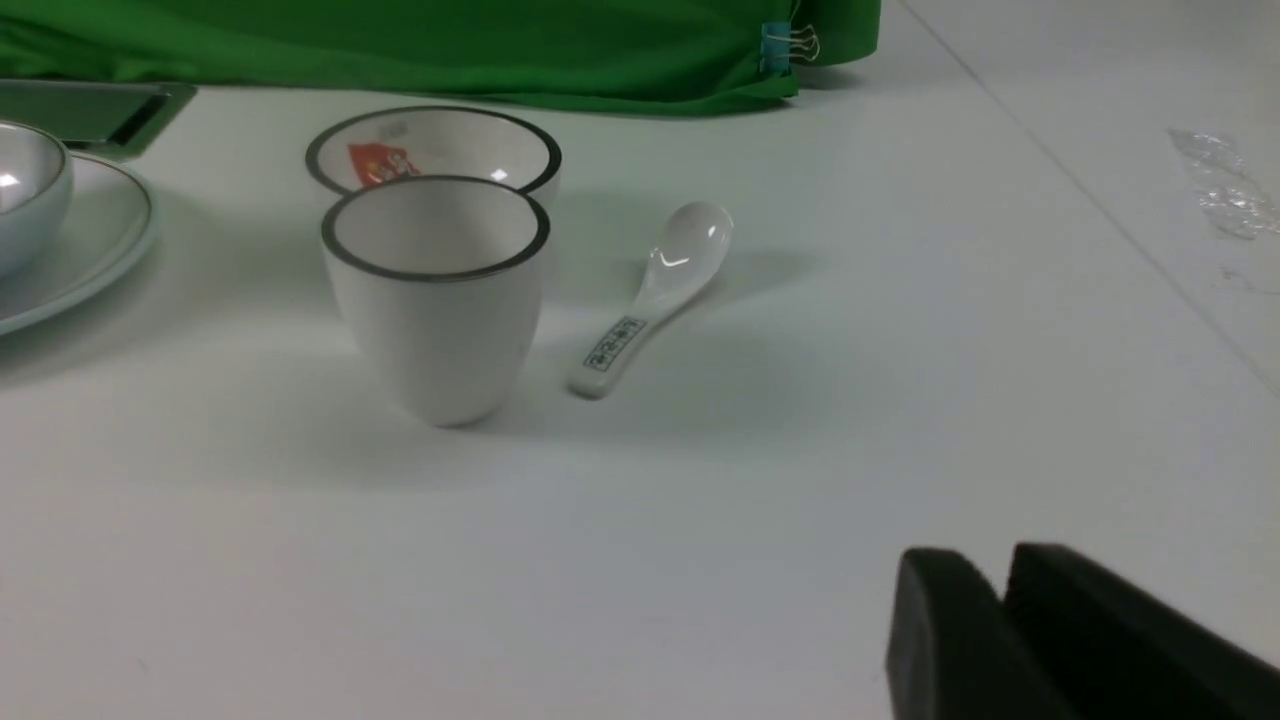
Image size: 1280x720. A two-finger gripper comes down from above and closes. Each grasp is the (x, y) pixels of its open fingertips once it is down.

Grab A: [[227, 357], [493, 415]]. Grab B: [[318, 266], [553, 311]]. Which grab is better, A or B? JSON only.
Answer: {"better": "B", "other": "slips"}

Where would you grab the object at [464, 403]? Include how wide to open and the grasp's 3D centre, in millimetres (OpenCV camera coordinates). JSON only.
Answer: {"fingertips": [[309, 295], [564, 279]], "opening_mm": 90, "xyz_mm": [-79, -32, 329]}

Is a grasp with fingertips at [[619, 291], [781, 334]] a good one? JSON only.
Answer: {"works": false, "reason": "slips"}

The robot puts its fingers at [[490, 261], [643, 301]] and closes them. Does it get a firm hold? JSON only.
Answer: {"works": false, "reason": "slips"}

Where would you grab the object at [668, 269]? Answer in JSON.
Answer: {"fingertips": [[602, 260], [758, 298]]}

